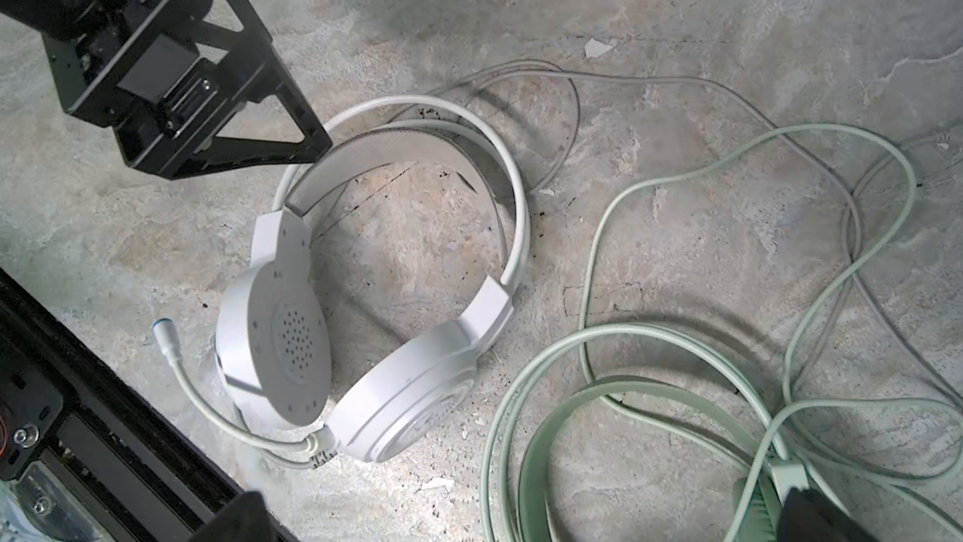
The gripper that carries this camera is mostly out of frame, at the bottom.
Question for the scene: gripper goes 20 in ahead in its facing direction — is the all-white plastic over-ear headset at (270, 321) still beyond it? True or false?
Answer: false
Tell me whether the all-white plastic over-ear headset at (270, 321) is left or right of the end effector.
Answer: left
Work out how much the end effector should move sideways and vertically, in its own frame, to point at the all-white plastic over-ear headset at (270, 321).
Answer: left: 5.9 in, down: 4.0 in
